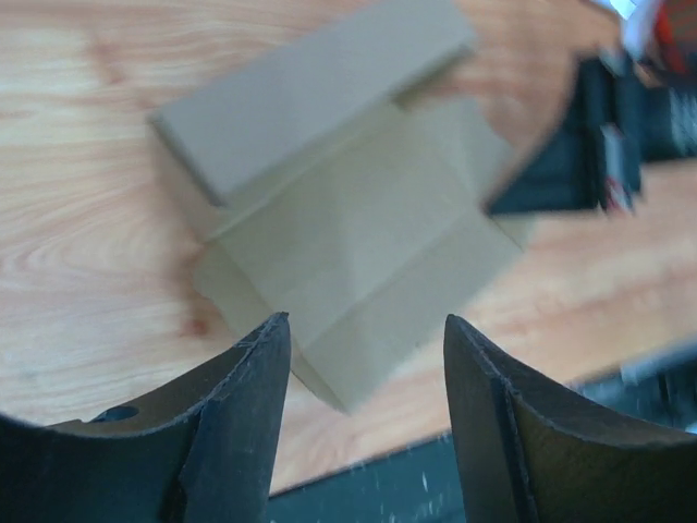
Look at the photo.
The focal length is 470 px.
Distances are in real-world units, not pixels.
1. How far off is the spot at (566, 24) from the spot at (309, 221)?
About 31.3 centimeters.
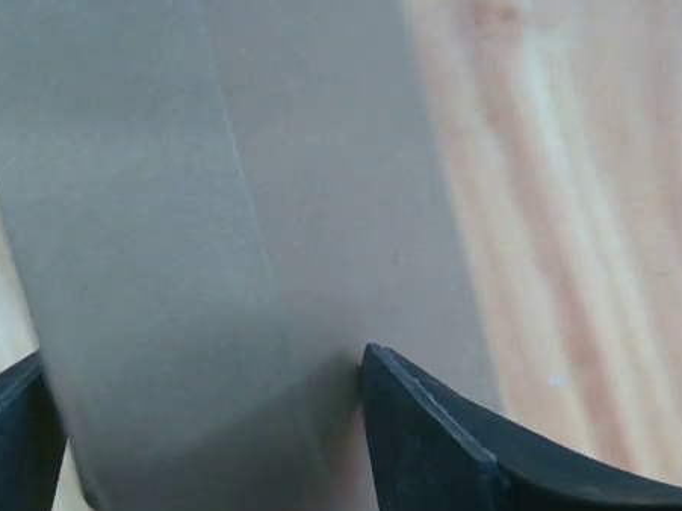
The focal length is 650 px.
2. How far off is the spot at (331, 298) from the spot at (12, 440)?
About 7.6 centimeters.
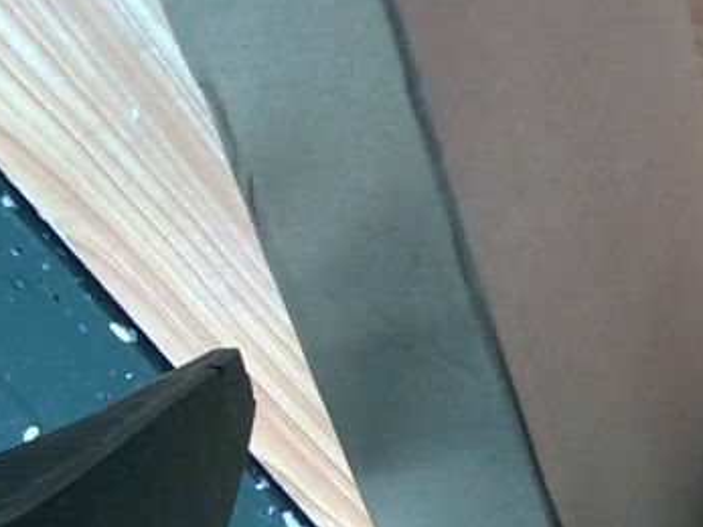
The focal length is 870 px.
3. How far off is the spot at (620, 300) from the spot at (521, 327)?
About 2.2 centimeters.
